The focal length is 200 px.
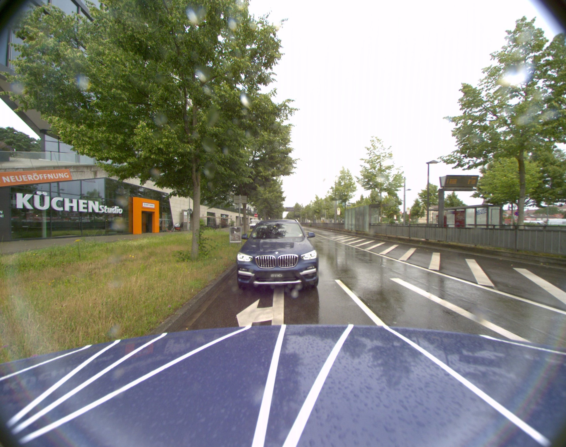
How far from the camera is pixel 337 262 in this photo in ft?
27.2

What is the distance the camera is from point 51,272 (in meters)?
5.40

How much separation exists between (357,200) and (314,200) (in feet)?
120

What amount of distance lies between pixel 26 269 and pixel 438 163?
17329mm

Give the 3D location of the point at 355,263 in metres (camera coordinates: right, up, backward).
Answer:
(2.83, -1.50, -7.87)

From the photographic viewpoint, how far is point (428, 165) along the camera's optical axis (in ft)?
36.6

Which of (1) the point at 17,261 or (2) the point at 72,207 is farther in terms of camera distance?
(2) the point at 72,207

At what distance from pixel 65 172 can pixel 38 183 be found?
1.89m

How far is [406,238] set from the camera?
13024 mm

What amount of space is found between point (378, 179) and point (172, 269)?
17526 millimetres

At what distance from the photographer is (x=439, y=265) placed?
23.8 feet

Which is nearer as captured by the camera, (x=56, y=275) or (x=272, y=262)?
(x=272, y=262)

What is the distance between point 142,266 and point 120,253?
7.52 feet

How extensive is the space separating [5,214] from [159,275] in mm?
15099

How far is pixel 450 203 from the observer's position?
36957 mm

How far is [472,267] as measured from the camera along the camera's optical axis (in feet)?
22.4

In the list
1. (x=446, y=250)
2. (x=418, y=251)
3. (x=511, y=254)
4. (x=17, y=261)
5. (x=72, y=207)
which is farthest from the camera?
(x=72, y=207)

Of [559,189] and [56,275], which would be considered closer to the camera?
[56,275]

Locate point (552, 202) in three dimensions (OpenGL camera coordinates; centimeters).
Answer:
(3076, 268, -2279)

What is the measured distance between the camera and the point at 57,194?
14.4 m

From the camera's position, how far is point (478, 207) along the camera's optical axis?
19.6m

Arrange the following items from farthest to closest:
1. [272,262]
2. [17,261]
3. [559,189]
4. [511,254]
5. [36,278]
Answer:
1. [559,189]
2. [511,254]
3. [17,261]
4. [36,278]
5. [272,262]

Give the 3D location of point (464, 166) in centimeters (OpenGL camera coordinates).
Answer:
(793, 259, -874)
